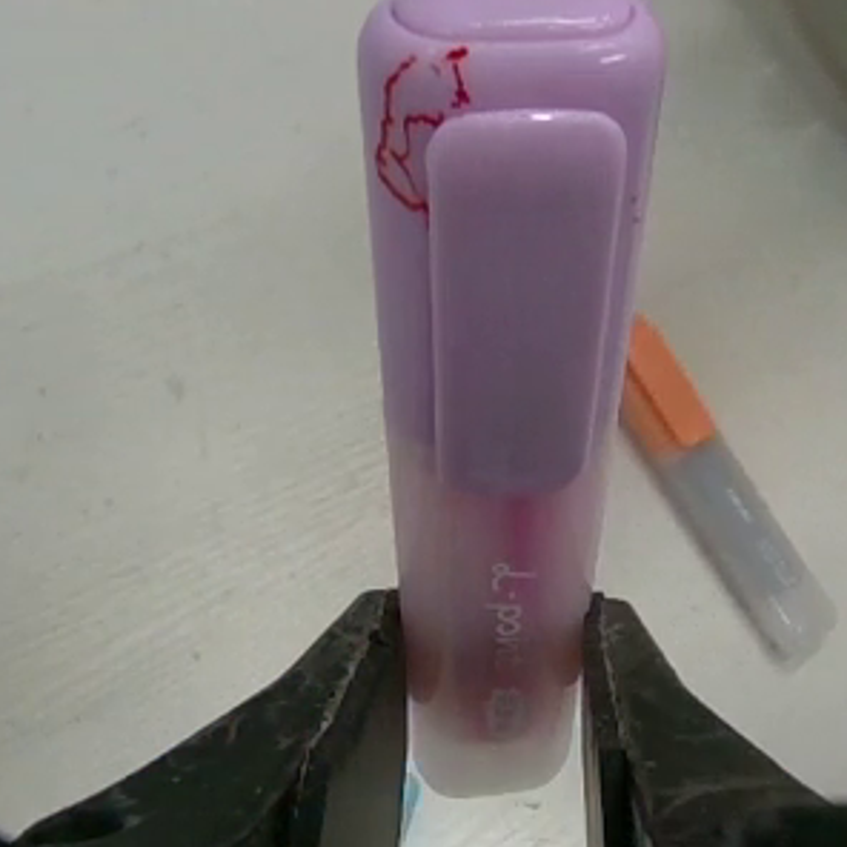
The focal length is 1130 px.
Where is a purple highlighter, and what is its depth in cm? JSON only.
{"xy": [513, 87], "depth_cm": 8.1}
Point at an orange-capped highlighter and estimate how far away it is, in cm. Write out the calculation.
Location: (691, 459)
Endpoints: (681, 513), (746, 472)
Apparent size = sqrt((746 - 681)^2 + (513 - 472)^2) = 77 px
Actual size ≈ 2.5 cm
Depth = focal length * actual size / apparent size = 1130 * 2.5 / 77 = 36.7 cm
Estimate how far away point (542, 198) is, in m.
0.084
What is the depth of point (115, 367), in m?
0.297
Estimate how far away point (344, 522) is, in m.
0.312
